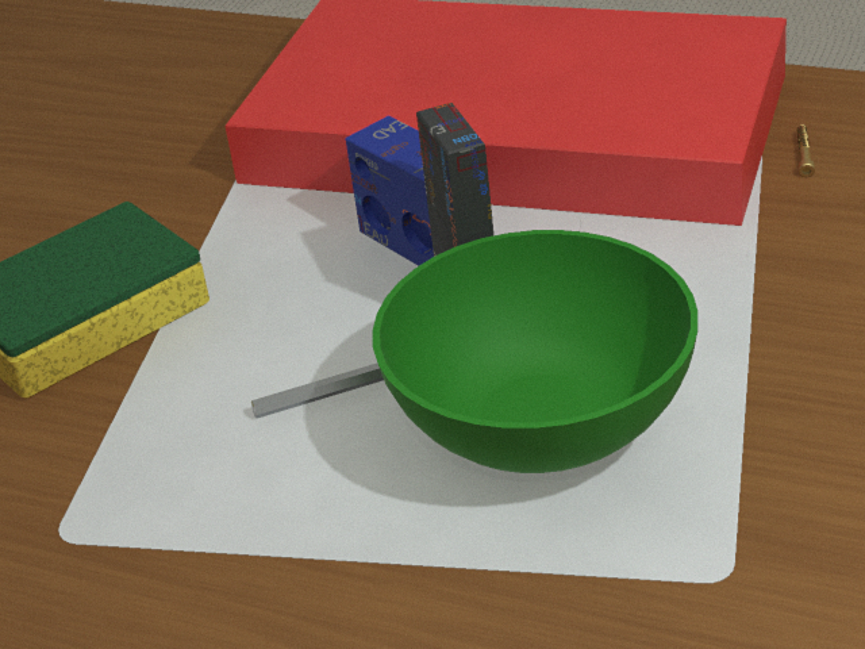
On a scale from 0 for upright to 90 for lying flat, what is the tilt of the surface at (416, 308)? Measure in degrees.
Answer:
About 19 deg
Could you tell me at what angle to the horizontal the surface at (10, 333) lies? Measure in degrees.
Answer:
About 0 deg
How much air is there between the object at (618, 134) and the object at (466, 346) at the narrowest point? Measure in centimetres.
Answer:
About 9 cm
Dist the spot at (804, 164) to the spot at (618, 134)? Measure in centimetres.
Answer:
About 9 cm
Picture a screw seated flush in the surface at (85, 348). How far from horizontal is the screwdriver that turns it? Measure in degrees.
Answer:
About 0 deg
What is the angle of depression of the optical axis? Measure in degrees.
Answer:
About 37 deg
